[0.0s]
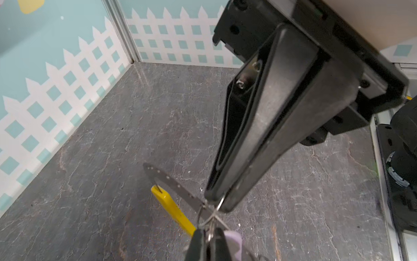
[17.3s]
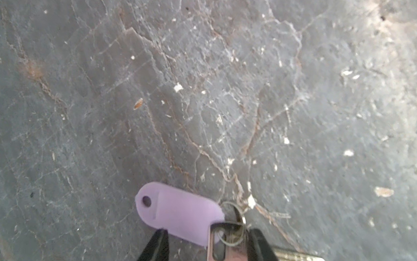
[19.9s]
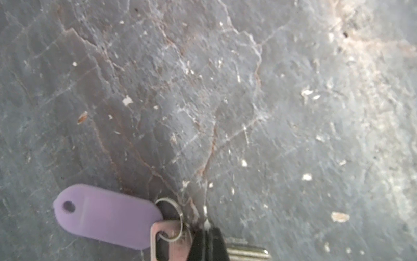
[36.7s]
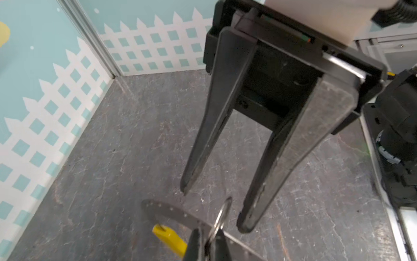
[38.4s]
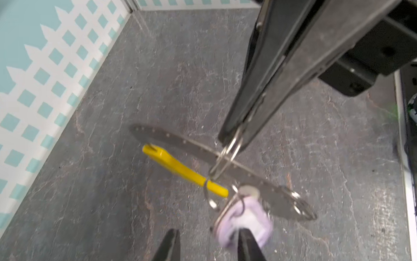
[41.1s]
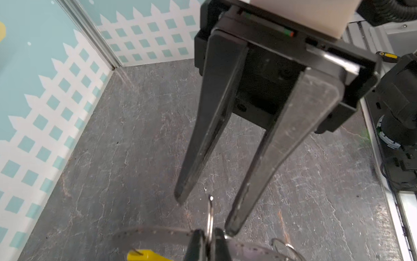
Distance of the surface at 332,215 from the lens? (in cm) That's 37.9 cm.
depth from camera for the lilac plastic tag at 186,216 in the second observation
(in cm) 11.9 cm.
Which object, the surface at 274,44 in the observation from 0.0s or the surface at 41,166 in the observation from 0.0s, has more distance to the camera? My answer is the surface at 41,166 in the observation from 0.0s.
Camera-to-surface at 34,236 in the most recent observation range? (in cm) Close to 51.9 cm.
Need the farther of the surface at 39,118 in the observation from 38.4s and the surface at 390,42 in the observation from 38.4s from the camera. The surface at 39,118 in the observation from 38.4s, it's more distant.
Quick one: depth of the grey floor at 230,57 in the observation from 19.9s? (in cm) I'd say 9.4 cm.
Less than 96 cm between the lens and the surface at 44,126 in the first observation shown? Yep
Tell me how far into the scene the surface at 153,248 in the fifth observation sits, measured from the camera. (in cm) 40.1 cm or so.
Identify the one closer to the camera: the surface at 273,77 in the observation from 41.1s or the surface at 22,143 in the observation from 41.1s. Going with the surface at 273,77 in the observation from 41.1s.
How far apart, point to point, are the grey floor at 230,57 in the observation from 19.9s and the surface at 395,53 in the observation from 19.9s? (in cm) Close to 6.2 cm.
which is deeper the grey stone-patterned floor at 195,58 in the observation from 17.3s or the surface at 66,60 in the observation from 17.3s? My answer is the surface at 66,60 in the observation from 17.3s.
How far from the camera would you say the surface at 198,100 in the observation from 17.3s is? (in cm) Roughly 11.6 cm from the viewpoint.
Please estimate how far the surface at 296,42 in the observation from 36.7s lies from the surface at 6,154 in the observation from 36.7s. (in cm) That's roughly 64.8 cm.
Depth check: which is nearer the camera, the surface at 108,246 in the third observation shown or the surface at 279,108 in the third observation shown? The surface at 279,108 in the third observation shown, by the look of it.
